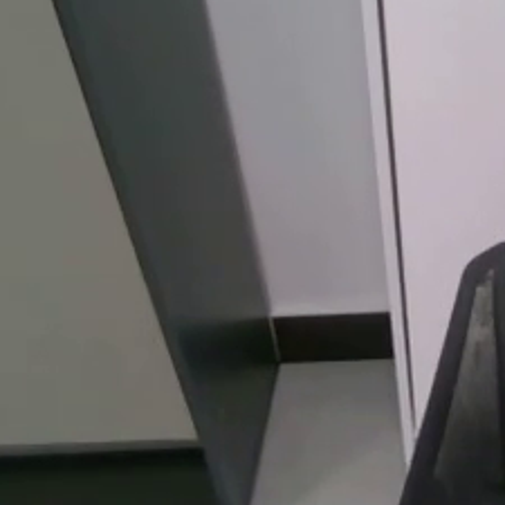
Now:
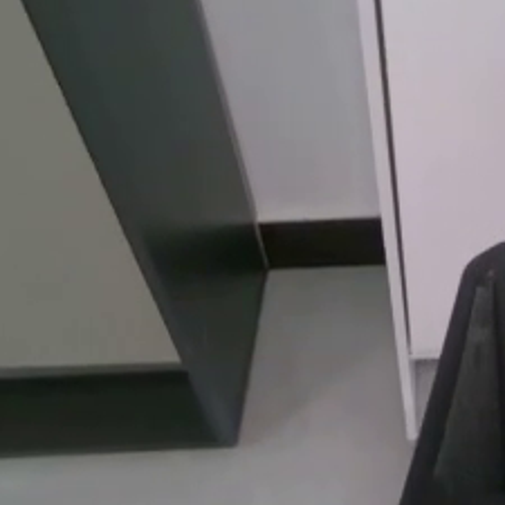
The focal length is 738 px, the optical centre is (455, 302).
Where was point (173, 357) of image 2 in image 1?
[190, 434]
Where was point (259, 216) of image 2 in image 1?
[273, 311]
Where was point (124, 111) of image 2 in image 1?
[163, 203]
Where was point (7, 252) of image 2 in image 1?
[48, 329]
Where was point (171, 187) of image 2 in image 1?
[198, 274]
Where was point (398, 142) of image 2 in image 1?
[405, 227]
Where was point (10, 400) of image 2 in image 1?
[28, 483]
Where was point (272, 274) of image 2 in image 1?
[283, 368]
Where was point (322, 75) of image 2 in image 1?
[336, 180]
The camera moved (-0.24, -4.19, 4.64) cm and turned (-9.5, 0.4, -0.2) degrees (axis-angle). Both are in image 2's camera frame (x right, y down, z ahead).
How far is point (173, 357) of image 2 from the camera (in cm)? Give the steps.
Same point in image 1: (190, 434)
Lens distortion: small
Without the rotation = (190, 434) rotated by (9.5, -0.4, 0.2) degrees = (188, 310)
Parallax in y = 310 - 357 = -47 px
Pixels from centre = 310 - 302 = 8 px
Depth = (focal length × move down - pixels from centre × move ahead) / parallax = (738 × (-4.19) - 8 × 4.64) / (-47) = (-3092.22 - 37.12) / (-47) = -3129.34 / (-47) = 66.6 cm
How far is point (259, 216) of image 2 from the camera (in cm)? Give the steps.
Same point in image 1: (273, 311)
Lens distortion: small
Without the rotation = (273, 311) rotated by (9.5, -0.4, 0.2) degrees = (265, 187)
Parallax in y = 187 - 216 = -29 px
Pixels from centre = 187 - 302 = -115 px
Depth = (focal length × move down - pixels from centre × move ahead) / parallax = (738 × (-4.19) - (-115) × 4.64) / (-29) = (-3092.22 - (-533.6)) / (-29) = -2558.62 / (-29) = 88.2 cm
